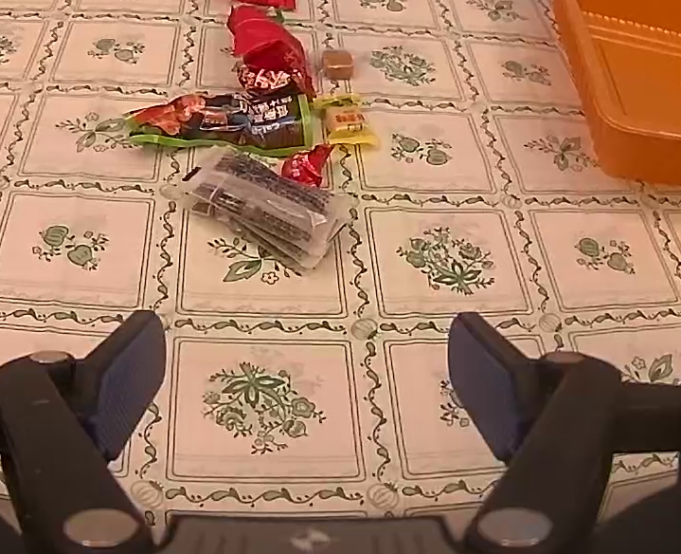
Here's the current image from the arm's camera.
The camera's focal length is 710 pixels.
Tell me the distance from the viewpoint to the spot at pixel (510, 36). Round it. 54 centimeters
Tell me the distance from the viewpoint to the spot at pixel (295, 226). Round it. 36 centimeters
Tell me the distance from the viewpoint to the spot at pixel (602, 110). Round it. 39 centimeters
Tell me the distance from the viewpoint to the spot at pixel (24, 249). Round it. 35 centimeters
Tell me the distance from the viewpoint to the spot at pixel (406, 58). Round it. 49 centimeters
